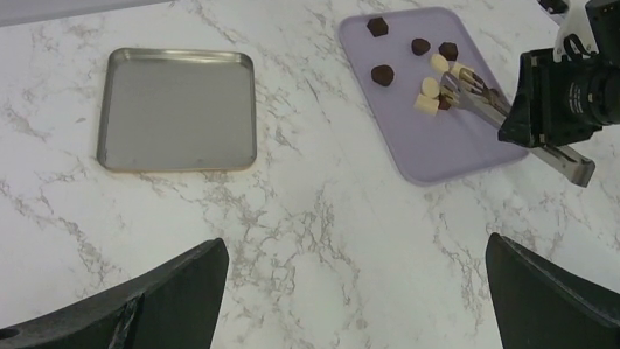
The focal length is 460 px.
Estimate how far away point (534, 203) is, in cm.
65.0
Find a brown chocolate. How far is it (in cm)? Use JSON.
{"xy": [382, 75], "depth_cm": 66.9}
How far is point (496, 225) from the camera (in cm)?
62.0
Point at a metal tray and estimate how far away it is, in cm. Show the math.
Location: (180, 107)
Opposite edges: (102, 109), (255, 109)
Span in pixels = 255 - 102 = 153 px
Actual span ≈ 18.8 cm
Depth = focal length * actual span / span in pixels = 460 * 18.8 / 153 = 56.5 cm
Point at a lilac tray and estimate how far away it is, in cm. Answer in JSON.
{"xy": [450, 145], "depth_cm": 66.0}
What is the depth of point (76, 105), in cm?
56.3
